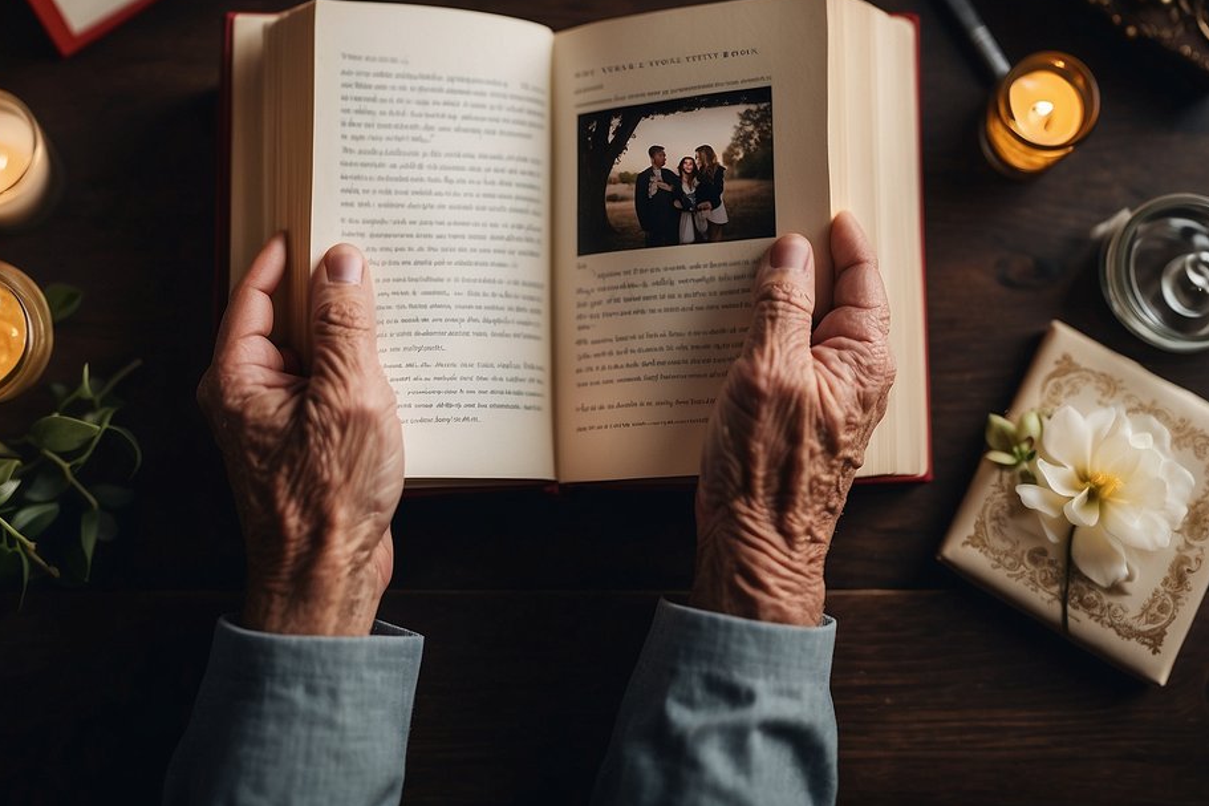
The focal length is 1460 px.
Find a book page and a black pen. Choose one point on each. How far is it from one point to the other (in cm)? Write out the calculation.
Book page: pixel (664, 251), depth: about 66.2 cm
Black pen: pixel (966, 15), depth: about 72.5 cm
Offset in the image plane: about 19.5 cm
Depth offset = 72.5 - 66.2 = 6.3 cm
Total distance = sqrt(offset in the image plane^2 + depth offset^2) = sqrt(19.5^2 + 6.3^2) = 20.5 cm
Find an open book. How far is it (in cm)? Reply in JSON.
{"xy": [575, 207], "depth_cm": 67.5}
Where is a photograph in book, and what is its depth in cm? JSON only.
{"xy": [676, 173], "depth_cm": 66.2}
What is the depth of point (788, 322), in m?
0.629
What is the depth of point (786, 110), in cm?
65.3
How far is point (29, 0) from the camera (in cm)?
70.9
